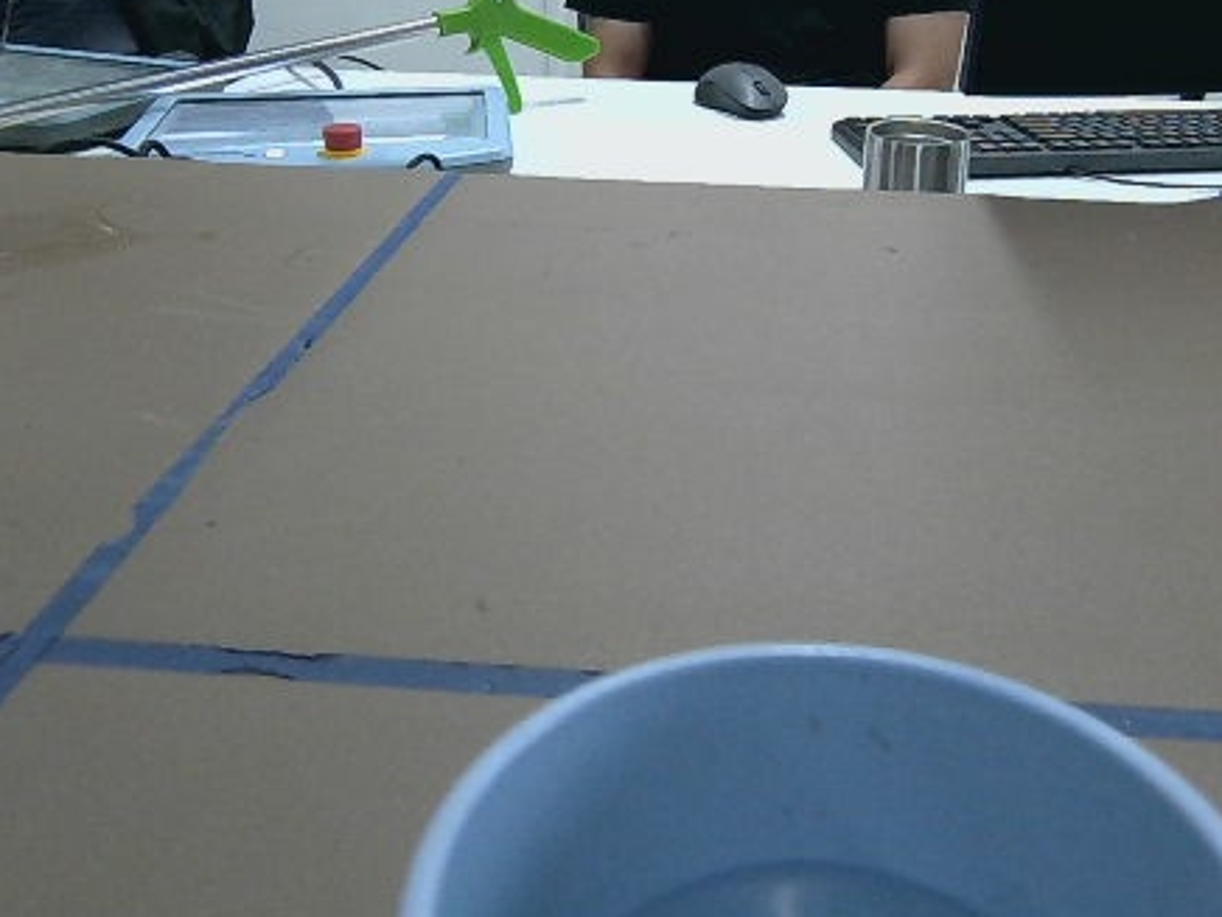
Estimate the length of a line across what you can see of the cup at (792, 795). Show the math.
Real size ≈ 10.2 cm
Endpoints: (449, 795), (1198, 795)
Size in pixels = 1198 − 449 = 749 px
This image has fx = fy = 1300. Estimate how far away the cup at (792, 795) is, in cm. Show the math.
Depth = focal length × real size ÷ size in pixels = 1300 × 10.2 ÷ 749 = 17.7 cm
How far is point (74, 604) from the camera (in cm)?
32.6
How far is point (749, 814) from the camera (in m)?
0.192
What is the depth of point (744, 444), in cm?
41.4
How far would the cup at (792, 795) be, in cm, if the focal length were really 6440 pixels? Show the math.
Depth = focal length × real size ÷ size in pixels = 6440 × 10.2 ÷ 749 = 87.7 cm
